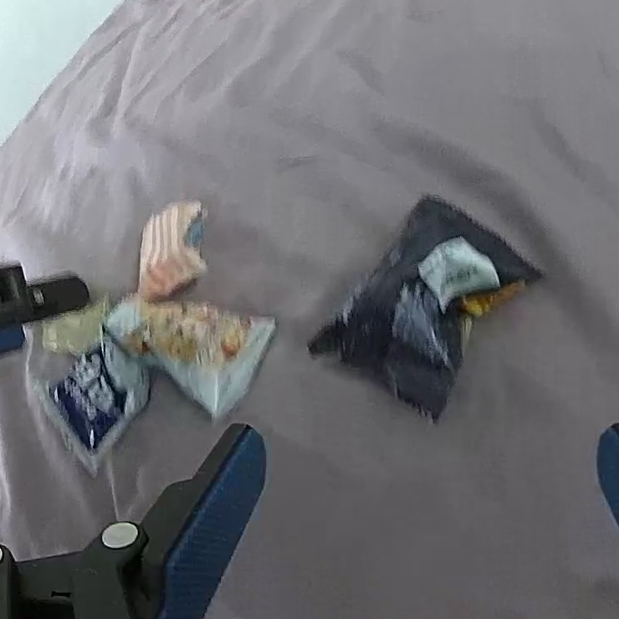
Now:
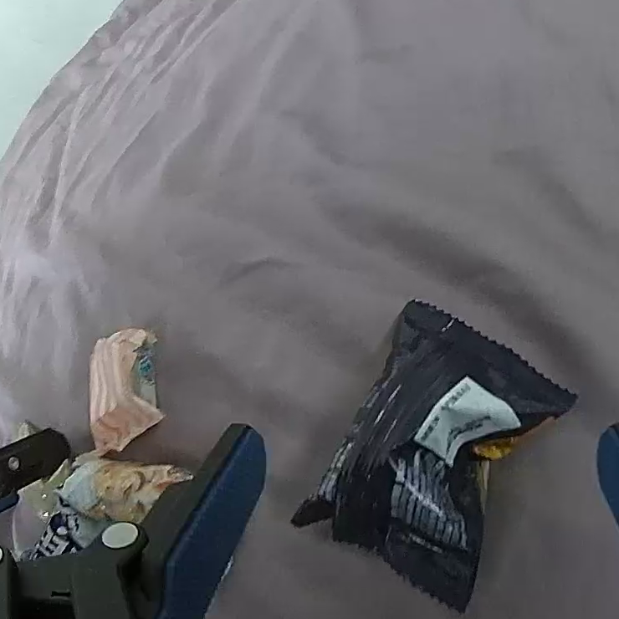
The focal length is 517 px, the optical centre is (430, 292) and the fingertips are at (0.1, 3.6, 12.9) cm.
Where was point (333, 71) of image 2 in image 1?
[382, 24]
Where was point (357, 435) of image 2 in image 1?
[370, 284]
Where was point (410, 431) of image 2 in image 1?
[415, 271]
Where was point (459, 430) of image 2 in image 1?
[451, 277]
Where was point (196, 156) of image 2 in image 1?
[258, 79]
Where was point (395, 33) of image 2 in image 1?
[437, 0]
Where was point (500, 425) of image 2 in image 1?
[484, 281]
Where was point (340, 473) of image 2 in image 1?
[354, 307]
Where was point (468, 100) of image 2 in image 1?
[489, 58]
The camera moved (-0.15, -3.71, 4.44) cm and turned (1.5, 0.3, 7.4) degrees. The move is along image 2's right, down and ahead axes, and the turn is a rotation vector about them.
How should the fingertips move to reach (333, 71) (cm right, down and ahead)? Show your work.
Same point in image 1: (382, 24)
Lens distortion: too large to triangulate
Depth ≈ 23.9 cm
Right of the camera ≈ -4.9 cm
Down from the camera ≈ -11.1 cm
From the fingertips = (right, down, depth) - fingertips = (-4.9, -11.1, 23.9) - (0.1, 3.6, 12.9) = (-5.0, -14.7, 11.0) cm
Between the fingers? no
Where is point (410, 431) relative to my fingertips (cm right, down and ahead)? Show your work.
Same point in image 1: (415, 271)
Lens distortion: small
Without the rotation = (415, 271) rotated by (-1.5, -0.3, -7.4) degrees = (411, 287)
Parallax in y = 287 - 431 = -144 px
Pixels from centre = 287 - 292 = -5 px
Depth = (focal length × move down - pixels from centre × move ahead) / parallax = (517 × (-3.71) - (-5) × 4.44) / (-144) = (-1918.07 - (-22.2)) / (-144) = -1895.87 / (-144) = 13.2 cm
Right of the camera = (x - centre x) × depth / focal length = (410 - 430) × 13.2 / 517 = -0.5 cm
Down from the camera = (y - centre y) × depth / focal length = (431 - 292) × 13.2 / 517 = 3.5 cm
From the fingertips = (right, down, depth) - fingertips = (-0.5, 3.5, 13.2) - (0.1, 3.6, 12.9) = (-0.6, -0.1, 0.3) cm
Between the fingers? yes
